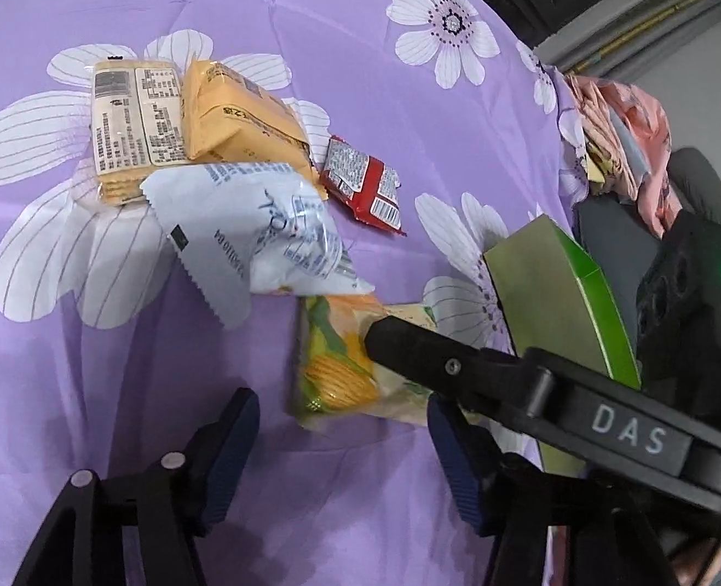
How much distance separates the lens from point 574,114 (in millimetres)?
576

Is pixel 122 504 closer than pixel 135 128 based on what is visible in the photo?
Yes

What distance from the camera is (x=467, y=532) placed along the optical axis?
142mm

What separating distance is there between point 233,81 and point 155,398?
0.145 m

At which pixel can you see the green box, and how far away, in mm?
(561, 308), 222 mm

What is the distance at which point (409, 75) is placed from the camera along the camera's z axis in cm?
40.2

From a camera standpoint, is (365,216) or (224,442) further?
(365,216)

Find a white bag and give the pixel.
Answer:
(260,226)

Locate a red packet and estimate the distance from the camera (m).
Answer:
[364,188], 0.200 m

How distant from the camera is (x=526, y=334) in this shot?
0.805ft

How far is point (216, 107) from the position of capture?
0.117 metres

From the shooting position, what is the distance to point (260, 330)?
13.3 centimetres

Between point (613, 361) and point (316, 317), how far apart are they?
390mm

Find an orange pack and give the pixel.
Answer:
[238,116]

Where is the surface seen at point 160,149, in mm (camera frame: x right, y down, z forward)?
(-89, -66, 122)

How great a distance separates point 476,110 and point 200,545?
631 millimetres

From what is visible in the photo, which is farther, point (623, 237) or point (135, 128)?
point (623, 237)

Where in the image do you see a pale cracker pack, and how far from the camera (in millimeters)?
[137, 127], 117 millimeters

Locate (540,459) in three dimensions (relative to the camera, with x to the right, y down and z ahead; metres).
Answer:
(0.141, 0.126, 0.208)

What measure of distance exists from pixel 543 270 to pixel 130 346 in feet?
0.890

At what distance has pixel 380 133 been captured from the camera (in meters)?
0.284

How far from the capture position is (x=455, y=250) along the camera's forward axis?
0.864ft
